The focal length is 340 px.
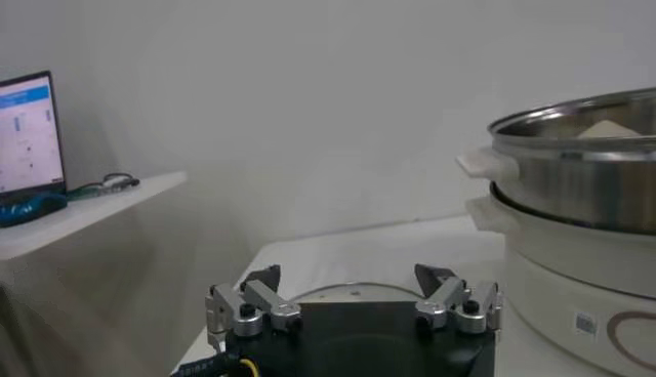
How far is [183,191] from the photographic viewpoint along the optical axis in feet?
2.562

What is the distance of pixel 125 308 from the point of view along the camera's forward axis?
88.4cm

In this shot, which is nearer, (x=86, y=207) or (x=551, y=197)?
(x=551, y=197)

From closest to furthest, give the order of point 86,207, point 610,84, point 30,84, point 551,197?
point 551,197, point 86,207, point 610,84, point 30,84

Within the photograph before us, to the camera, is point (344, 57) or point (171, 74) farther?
point (171, 74)

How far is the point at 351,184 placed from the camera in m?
0.734

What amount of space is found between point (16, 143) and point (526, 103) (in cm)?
102.8

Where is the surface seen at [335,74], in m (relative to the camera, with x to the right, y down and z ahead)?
(0.009, -0.236, 0.678)

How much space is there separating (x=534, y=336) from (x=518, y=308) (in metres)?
0.032

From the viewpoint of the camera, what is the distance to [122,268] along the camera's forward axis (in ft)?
2.801

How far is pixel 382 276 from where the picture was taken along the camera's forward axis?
54.7 cm

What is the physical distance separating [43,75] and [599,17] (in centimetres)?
106.0

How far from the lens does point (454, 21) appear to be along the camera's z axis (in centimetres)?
62.4

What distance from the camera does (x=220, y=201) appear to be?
777 millimetres

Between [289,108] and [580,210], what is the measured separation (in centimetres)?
55.5

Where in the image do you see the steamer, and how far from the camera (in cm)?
(584, 183), 26.6 cm

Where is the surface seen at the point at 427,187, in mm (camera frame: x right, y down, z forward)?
(206, -8, 717)

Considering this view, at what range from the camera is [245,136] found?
732mm
